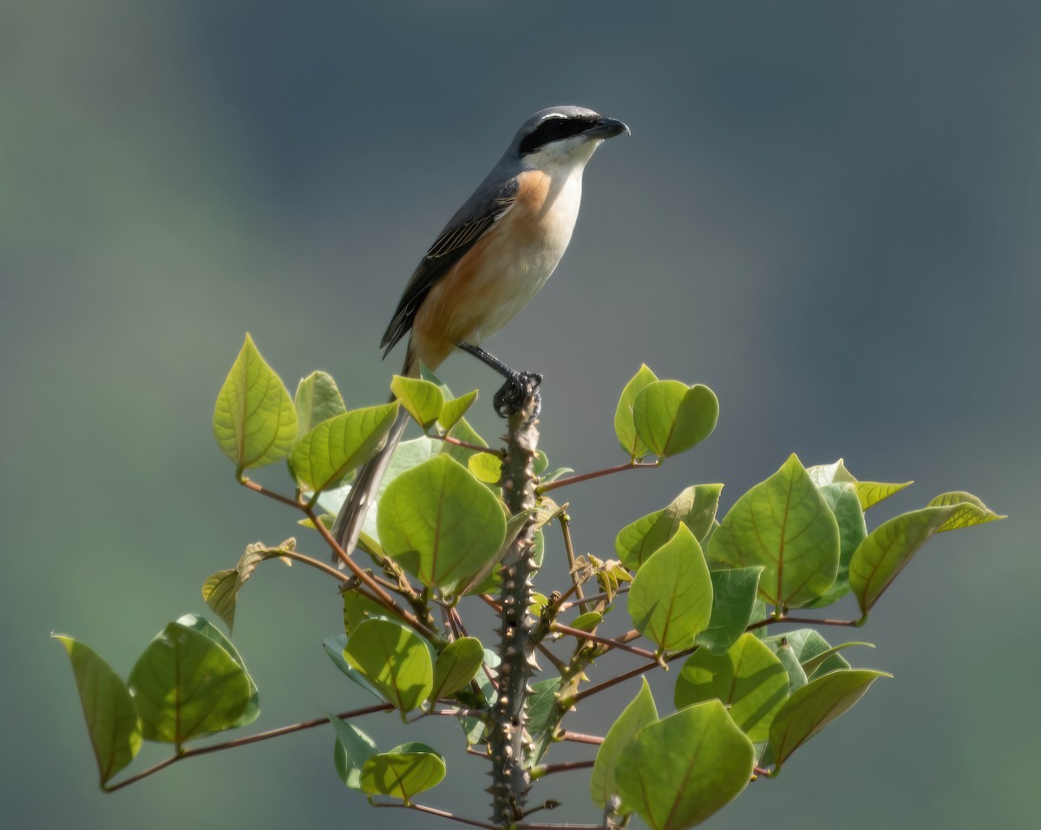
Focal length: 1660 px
max dimension of the bird at [487, 271] - 23.0 cm
